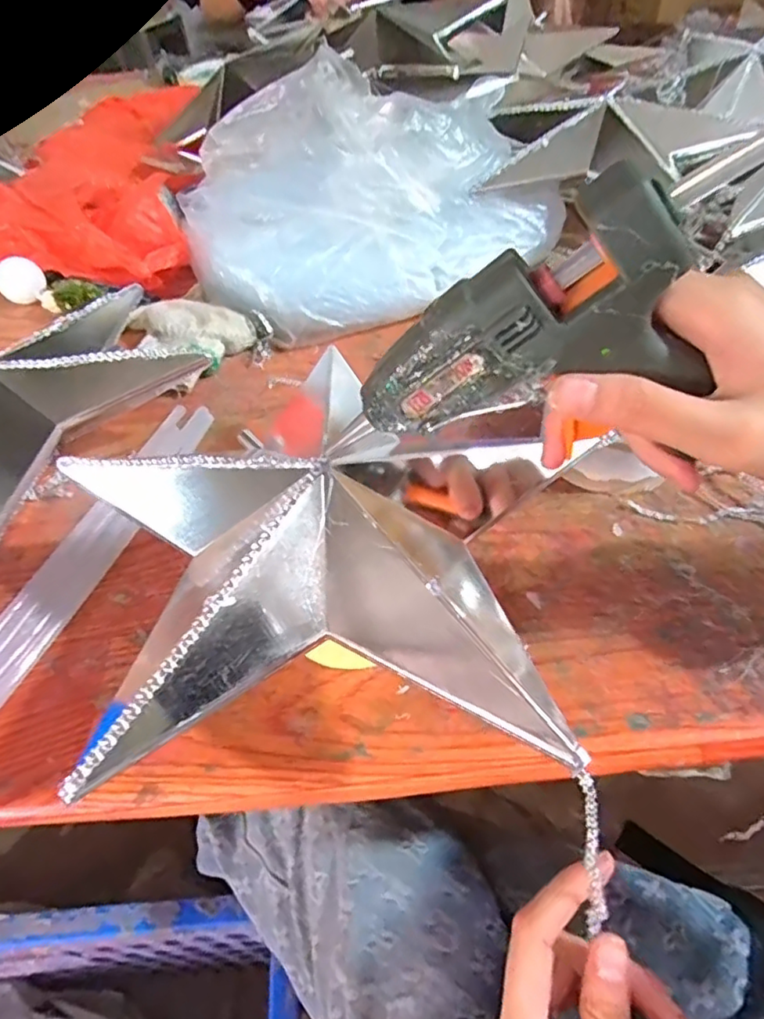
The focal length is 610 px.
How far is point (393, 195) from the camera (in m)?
0.459
